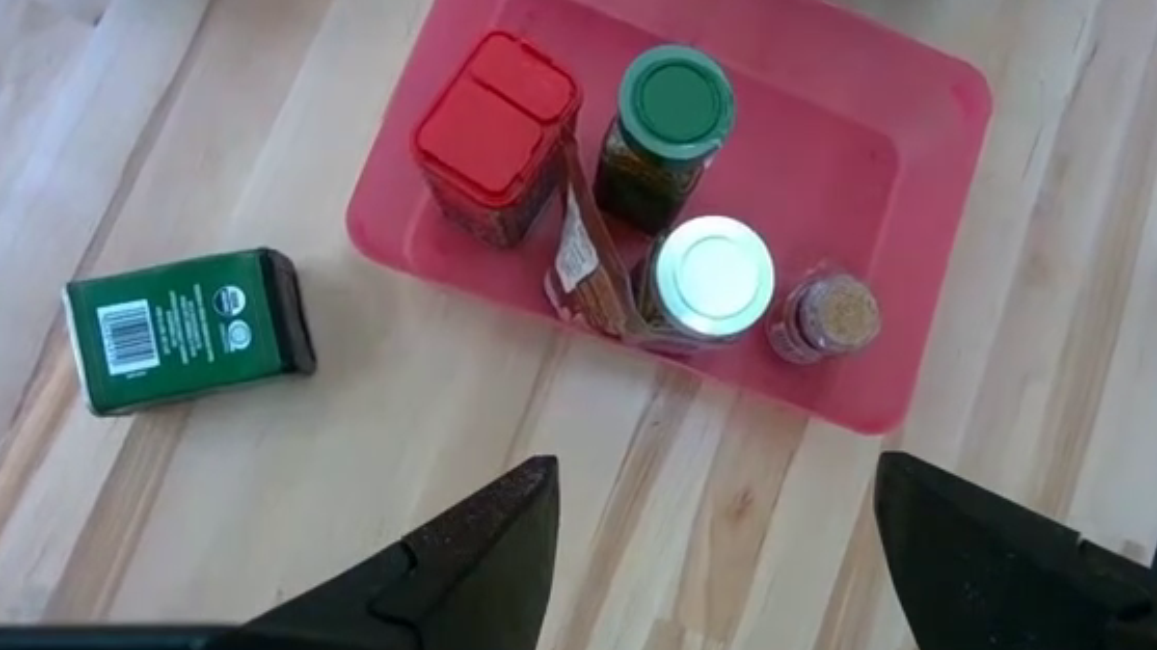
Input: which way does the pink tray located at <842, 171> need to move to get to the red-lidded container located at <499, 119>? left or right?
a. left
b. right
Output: a.
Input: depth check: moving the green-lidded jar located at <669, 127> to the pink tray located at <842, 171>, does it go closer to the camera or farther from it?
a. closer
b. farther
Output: b.
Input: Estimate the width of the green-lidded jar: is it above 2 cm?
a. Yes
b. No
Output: a.
